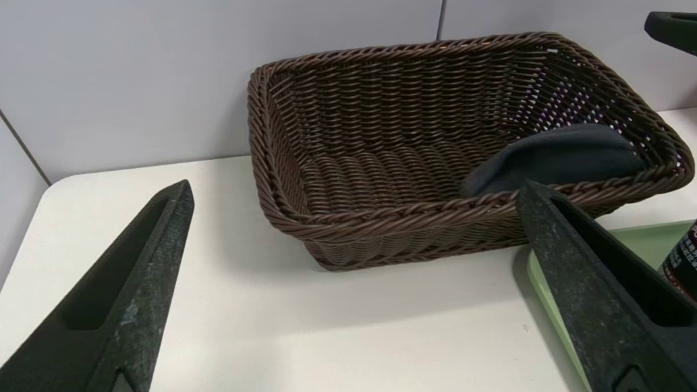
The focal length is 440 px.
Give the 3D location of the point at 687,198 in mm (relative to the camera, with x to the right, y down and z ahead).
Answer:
(310, 2, 421)

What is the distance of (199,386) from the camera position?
0.290 m

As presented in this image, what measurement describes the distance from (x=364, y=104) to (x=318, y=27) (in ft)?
0.270

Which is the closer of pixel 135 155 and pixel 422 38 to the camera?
pixel 422 38

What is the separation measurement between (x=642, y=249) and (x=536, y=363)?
0.146m

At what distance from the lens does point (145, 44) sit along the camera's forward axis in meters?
0.359

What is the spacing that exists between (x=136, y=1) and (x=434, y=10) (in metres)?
0.248

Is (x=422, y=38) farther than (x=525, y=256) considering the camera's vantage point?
Yes

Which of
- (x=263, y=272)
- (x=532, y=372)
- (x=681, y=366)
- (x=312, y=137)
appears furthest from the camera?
(x=312, y=137)

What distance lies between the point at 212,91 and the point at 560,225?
0.362 metres

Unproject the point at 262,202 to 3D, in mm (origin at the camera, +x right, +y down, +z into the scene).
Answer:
(-55, 4, 275)

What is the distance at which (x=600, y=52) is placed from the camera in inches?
17.73

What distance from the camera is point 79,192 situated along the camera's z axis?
0.417 meters

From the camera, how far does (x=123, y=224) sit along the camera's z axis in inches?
15.30

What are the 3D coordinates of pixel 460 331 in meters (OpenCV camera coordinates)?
(0.081, 0.100, 0.323)

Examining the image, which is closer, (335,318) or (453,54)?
(335,318)

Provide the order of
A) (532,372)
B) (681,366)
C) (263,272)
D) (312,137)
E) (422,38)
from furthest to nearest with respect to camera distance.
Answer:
(312,137) → (422,38) → (263,272) → (532,372) → (681,366)

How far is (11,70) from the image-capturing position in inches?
13.83

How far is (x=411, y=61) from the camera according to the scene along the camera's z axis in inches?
15.76

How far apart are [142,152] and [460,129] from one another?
0.326 m

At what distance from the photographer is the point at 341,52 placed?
39.0 cm

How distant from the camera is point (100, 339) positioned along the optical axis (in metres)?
0.067

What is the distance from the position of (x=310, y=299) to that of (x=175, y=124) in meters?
0.220
